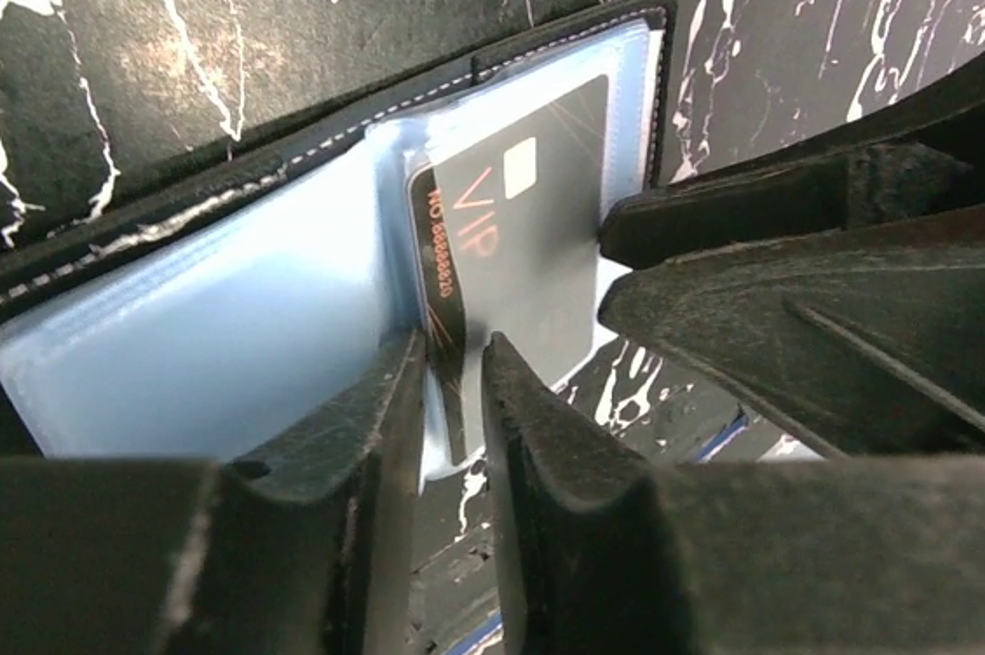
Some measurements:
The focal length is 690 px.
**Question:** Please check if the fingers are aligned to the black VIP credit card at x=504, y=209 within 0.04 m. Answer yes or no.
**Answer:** Yes.

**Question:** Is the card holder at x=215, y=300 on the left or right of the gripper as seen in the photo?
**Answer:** Compared with the jaws, the card holder at x=215, y=300 is off to the left.

